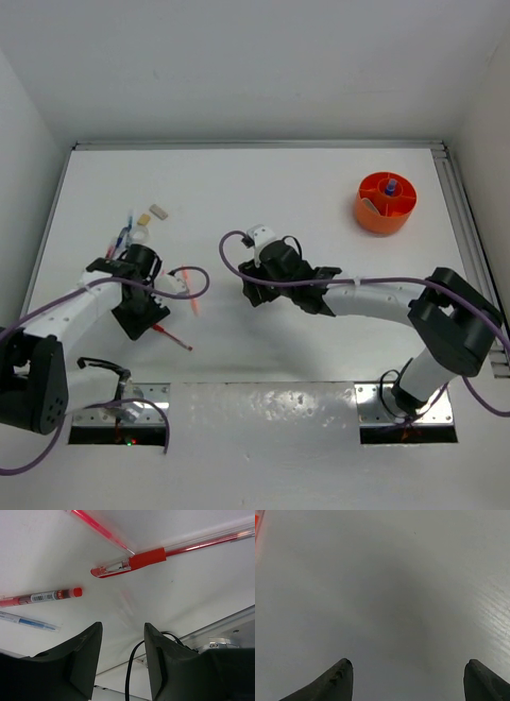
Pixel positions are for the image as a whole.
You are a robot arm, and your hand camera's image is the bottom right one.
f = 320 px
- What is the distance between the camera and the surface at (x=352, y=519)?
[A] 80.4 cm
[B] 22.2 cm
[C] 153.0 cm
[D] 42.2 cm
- B
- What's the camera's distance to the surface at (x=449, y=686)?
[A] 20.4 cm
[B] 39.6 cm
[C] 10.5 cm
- A
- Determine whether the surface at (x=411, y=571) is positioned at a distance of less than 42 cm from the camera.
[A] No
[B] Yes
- B
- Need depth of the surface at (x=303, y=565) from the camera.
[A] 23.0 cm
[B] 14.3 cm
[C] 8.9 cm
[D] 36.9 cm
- A
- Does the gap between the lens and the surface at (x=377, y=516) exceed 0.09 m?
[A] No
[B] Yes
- B
